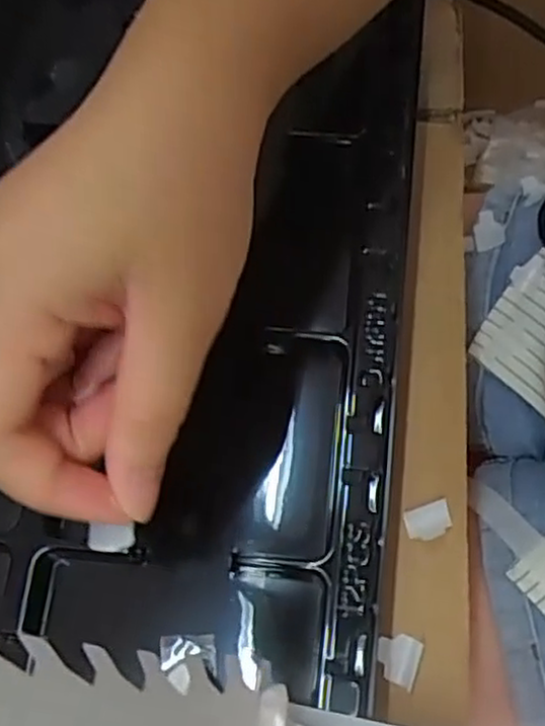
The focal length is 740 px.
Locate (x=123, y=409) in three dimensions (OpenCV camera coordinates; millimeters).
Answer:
(-38, 14, 202)

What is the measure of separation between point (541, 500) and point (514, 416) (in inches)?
2.64

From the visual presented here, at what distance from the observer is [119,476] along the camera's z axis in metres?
0.206

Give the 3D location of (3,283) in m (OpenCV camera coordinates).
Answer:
(-0.061, -0.017, 0.185)

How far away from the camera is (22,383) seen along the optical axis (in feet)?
0.624

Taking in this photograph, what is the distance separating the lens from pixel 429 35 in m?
0.384

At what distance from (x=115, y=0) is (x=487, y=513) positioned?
1.083 ft

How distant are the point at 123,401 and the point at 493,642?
288mm

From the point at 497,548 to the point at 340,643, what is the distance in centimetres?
22.1

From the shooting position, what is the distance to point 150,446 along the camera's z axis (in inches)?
8.12

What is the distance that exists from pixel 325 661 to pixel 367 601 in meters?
0.024

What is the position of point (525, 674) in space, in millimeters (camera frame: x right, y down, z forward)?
(141, 174, 381)

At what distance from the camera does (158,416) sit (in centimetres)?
20.4

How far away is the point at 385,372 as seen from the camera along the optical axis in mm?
269

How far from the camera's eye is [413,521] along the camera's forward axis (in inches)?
11.47

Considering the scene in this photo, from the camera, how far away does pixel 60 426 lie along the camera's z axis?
0.211m

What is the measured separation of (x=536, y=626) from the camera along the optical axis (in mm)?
391
